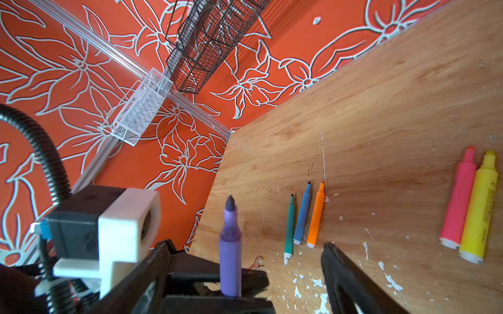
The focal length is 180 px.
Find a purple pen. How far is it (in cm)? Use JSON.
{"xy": [231, 232], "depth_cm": 10.8}
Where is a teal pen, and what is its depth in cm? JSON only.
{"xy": [289, 240], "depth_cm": 35.8}
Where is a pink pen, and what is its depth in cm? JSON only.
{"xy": [451, 234], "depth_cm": 19.8}
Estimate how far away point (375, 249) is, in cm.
25.3
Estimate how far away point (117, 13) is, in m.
0.59
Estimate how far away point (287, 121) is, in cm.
58.6
